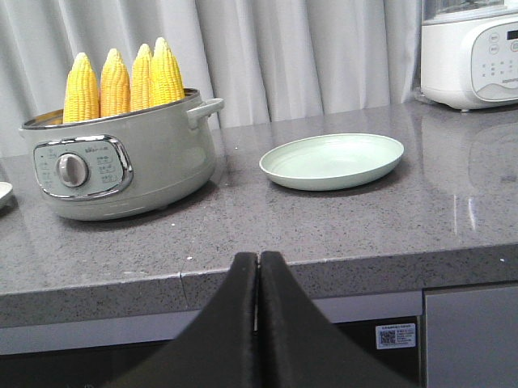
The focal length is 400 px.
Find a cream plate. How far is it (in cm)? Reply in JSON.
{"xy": [341, 161], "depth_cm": 59.1}
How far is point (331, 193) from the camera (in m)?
0.50
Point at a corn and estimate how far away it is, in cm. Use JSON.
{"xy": [82, 94], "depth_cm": 59.0}
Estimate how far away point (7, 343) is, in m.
0.43
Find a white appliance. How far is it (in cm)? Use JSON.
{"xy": [468, 35], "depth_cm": 69.6}
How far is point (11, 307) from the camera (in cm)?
40.1
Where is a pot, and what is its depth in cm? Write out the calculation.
Location: (125, 165)
Endpoints: (36, 172), (213, 143)
Size in the image = sqrt((213 - 36)^2 + (172 - 143)^2) = 179 px
Actual size: about 22.6 cm
Depth = focal length * actual size / size in the image = 400 * 22.6 / 179 = 50.5 cm
